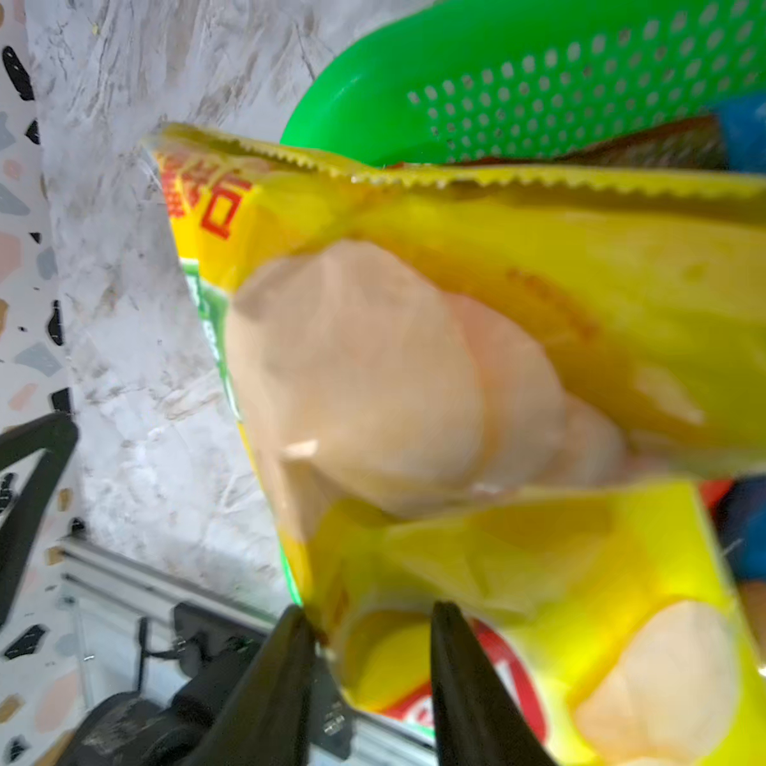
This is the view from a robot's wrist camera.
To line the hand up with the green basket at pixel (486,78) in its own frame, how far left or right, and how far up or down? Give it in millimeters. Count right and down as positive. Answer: [41, -111]
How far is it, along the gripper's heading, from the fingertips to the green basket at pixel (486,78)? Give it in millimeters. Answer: 129
